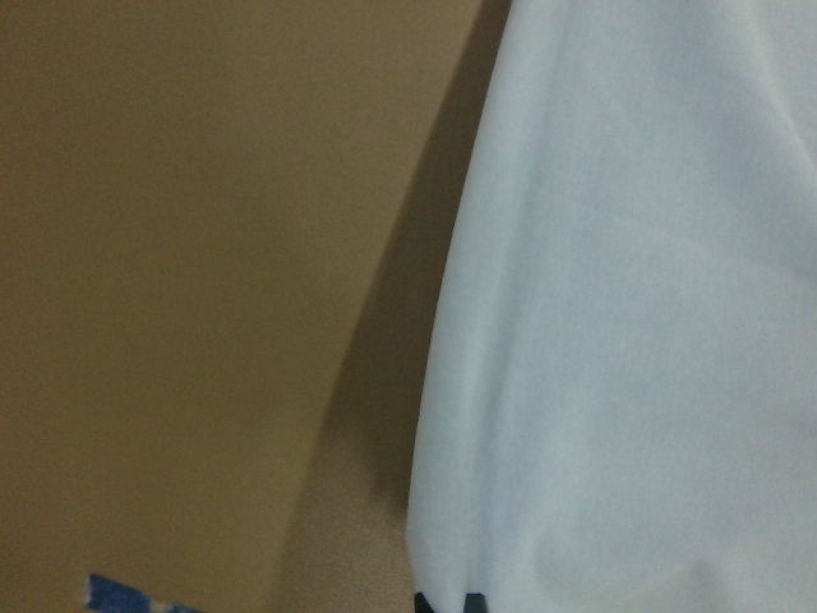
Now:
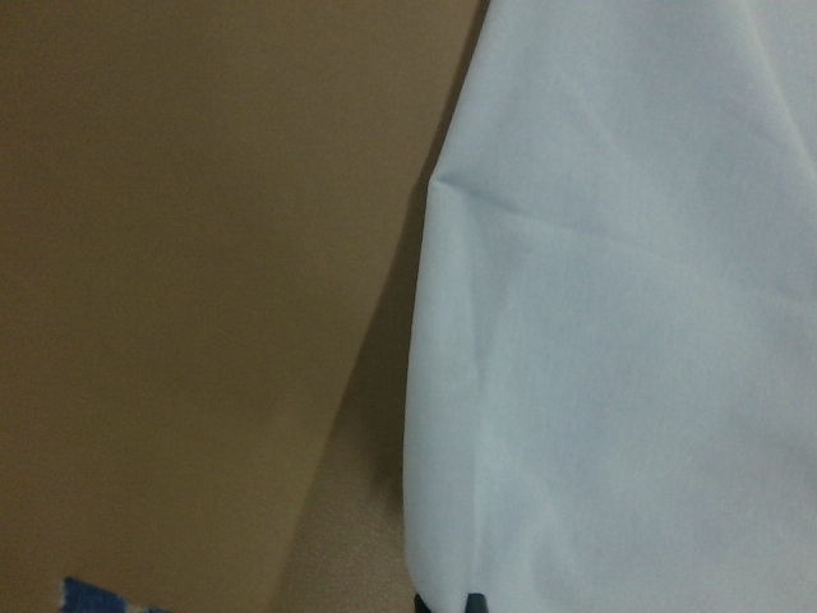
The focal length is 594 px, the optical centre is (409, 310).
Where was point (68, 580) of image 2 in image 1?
[93, 577]
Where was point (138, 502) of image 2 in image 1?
[163, 499]
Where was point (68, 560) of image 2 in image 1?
[93, 556]
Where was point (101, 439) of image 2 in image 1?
[126, 436]
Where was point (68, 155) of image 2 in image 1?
[93, 151]
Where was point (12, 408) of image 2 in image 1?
[38, 404]
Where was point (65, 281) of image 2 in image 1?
[91, 278]
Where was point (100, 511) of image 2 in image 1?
[125, 508]
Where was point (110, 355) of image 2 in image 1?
[135, 352]
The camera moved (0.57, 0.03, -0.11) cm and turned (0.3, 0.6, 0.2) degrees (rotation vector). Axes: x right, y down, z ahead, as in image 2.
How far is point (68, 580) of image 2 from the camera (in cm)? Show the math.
Match in image 1: (93, 577)
Lens distortion: small
With the camera's turn undone = (93, 577) rotated by (-0.3, -0.6, -0.2) degrees = (85, 583)
Parallax in x = 85 - 68 = 17 px
Pixels from centre = 85 - 409 = -324 px
Depth = (focal length * move right - pixels from centre * move ahead) / parallax = (594 * 0.57 - (-324) * (-0.11)) / 17 = (338.58 - 35.64) / 17 = 302.94 / 17 = 17.8 cm
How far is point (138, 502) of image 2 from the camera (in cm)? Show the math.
Match in image 1: (163, 499)
Lens distortion: small
With the camera's turn undone = (163, 499) rotated by (-0.3, -0.6, -0.2) degrees = (156, 504)
Parallax in x = 156 - 138 = 18 px
Pixels from centre = 156 - 409 = -253 px
Depth = (focal length * move right - pixels from centre * move ahead) / parallax = (594 * 0.57 - (-253) * (-0.11)) / 18 = (338.58 - 27.83) / 18 = 310.75 / 18 = 17.3 cm
